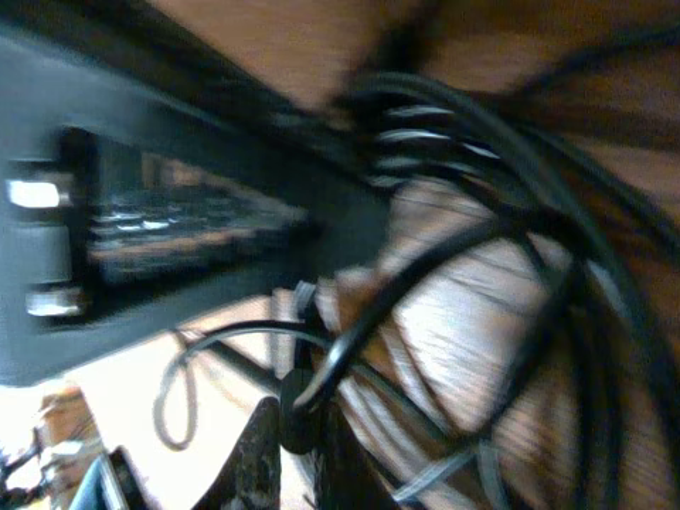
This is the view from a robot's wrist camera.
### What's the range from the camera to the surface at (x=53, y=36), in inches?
The camera is 2.3 in from the surface at (x=53, y=36).

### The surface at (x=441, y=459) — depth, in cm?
About 12.1 cm from the camera.

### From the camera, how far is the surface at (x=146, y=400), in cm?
Depth: 36.5 cm.

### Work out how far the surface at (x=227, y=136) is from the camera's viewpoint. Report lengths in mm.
The surface at (x=227, y=136) sits about 73 mm away.

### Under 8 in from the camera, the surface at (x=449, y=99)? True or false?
True.

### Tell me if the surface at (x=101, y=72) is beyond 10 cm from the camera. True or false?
False.

